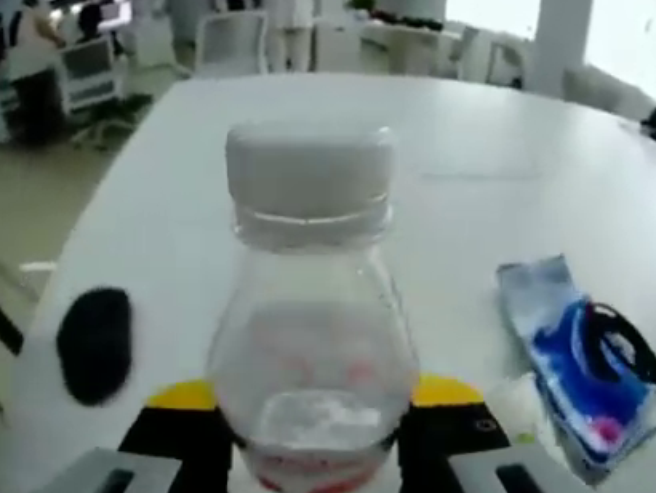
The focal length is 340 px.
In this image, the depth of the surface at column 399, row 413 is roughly 7.8 cm.
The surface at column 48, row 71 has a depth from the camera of 177.4 cm.
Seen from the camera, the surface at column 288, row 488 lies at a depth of 9.5 cm.
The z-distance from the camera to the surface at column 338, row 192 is 5.4 cm.
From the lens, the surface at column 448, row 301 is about 28.2 cm away.
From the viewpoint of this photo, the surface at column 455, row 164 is 48.5 cm away.
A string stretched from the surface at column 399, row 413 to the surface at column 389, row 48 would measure 403.2 cm.
